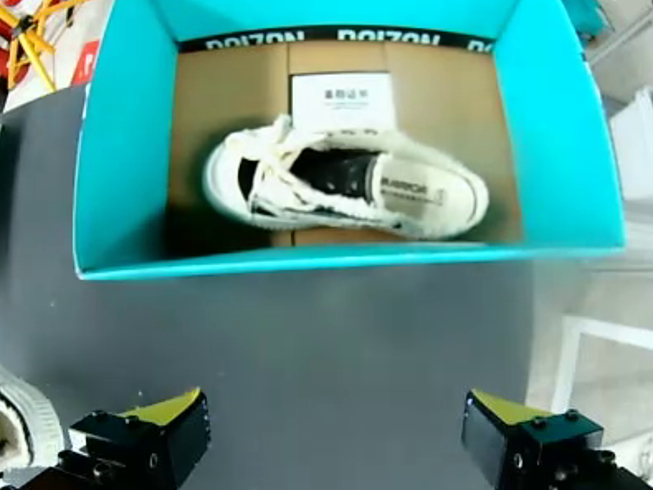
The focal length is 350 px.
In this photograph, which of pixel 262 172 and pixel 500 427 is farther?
pixel 262 172

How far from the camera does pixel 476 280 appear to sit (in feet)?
1.13

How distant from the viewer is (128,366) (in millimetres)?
345

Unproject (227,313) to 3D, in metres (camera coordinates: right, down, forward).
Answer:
(-0.103, 0.070, 0.347)

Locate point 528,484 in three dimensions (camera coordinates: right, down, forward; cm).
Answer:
(5.0, 5.8, 6.1)

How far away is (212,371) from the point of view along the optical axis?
0.34 metres

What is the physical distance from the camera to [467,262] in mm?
345

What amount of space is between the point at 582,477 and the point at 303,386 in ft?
1.04

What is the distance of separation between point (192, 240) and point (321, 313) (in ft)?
0.51

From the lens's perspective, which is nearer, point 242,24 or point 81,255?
point 81,255

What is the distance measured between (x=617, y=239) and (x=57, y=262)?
59.7 centimetres

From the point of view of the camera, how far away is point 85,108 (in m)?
0.20

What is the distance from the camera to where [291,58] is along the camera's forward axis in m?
0.36

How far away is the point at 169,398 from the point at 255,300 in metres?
0.16

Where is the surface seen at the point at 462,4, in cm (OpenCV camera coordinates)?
(13.8, -25.8, 28.5)

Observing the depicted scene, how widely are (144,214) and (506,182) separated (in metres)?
0.37

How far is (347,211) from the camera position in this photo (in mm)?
242

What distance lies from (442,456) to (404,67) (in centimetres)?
44.7

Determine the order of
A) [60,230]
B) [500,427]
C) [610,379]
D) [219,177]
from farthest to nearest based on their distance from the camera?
[610,379] → [60,230] → [219,177] → [500,427]

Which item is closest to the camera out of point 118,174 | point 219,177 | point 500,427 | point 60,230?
point 500,427

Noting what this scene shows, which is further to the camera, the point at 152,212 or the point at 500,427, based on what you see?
the point at 152,212

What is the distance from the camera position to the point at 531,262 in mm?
343

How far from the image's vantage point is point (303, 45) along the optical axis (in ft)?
1.19
